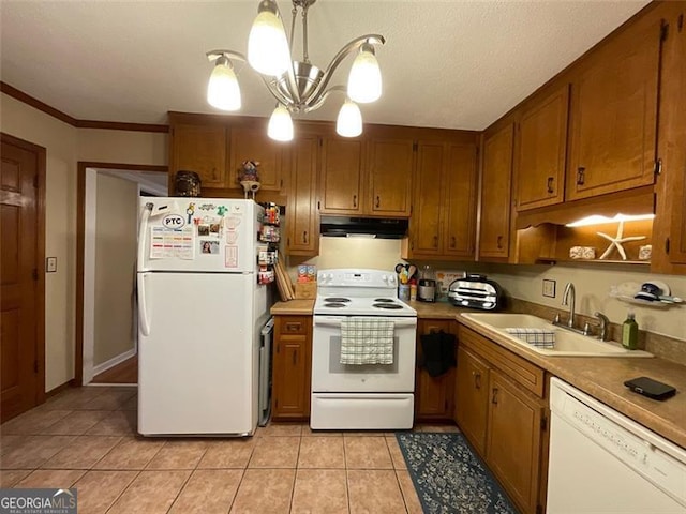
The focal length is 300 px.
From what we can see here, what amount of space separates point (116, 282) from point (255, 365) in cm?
228

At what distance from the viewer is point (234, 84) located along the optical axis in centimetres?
119

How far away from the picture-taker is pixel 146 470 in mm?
1832

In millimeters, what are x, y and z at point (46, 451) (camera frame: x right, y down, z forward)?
(-1937, 1272, 1964)

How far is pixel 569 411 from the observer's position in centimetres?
124

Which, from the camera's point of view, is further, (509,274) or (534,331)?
(509,274)

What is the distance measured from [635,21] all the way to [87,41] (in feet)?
8.91

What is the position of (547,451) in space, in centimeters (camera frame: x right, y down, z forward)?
(95, 91, 140)

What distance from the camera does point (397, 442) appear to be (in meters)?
2.18

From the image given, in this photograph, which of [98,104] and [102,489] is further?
[98,104]

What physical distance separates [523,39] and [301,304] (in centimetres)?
220

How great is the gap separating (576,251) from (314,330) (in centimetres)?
184

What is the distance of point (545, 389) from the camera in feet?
4.64

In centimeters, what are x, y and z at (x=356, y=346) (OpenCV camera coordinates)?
(10, 65, 219)

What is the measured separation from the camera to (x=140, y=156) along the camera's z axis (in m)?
2.82

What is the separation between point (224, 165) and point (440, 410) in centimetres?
268

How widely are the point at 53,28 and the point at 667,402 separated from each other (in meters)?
3.12

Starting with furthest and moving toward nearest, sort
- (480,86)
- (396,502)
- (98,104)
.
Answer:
(98,104)
(480,86)
(396,502)

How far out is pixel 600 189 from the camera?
59.1 inches

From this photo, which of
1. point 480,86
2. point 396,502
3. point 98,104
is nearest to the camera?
point 396,502

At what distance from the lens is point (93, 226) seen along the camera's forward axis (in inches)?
114

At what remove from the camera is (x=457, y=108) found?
2.29 metres
